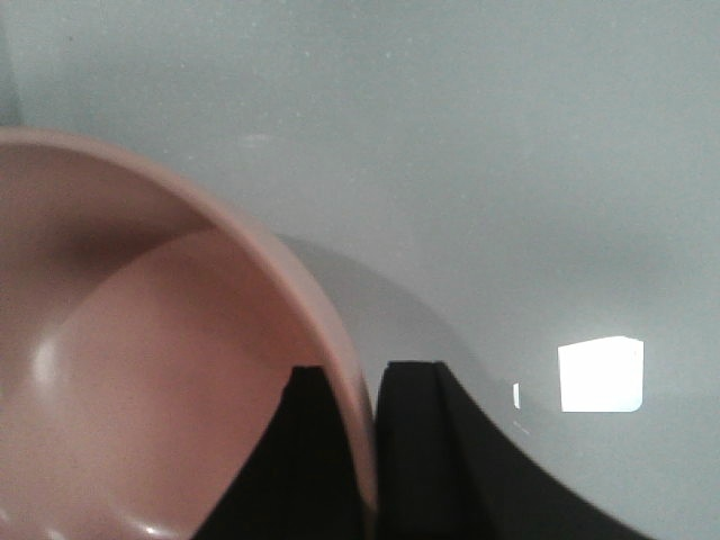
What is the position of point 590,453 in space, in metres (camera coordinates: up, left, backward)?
(-0.054, -0.063, -0.152)

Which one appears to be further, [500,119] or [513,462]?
[500,119]

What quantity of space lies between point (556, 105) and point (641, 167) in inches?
1.01

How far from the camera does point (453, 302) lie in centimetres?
15.2

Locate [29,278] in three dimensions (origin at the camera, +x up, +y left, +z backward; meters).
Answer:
(-0.006, 0.085, -0.145)

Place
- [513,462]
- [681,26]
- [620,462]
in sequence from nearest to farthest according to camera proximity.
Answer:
[513,462]
[681,26]
[620,462]

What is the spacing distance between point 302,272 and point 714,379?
110 millimetres

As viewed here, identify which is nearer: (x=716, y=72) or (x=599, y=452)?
(x=716, y=72)

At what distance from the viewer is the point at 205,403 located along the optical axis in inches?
6.03

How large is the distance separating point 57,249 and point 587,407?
0.473 ft

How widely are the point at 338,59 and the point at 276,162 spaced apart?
0.105ft

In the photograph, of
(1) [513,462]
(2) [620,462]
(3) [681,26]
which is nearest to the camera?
(1) [513,462]

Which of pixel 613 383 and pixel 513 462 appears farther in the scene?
pixel 613 383

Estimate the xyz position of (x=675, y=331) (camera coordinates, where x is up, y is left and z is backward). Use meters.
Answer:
(-0.019, -0.081, -0.142)

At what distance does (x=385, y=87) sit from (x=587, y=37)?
0.050 m

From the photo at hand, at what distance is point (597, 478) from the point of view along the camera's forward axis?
0.502 feet

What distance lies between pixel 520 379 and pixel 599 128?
0.068 metres

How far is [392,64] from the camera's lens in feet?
0.472

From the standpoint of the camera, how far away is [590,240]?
0.142 m

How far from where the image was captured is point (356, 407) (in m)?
0.097

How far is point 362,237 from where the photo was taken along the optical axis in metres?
0.153

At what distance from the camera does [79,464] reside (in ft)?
0.504

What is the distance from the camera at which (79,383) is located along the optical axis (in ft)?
0.510
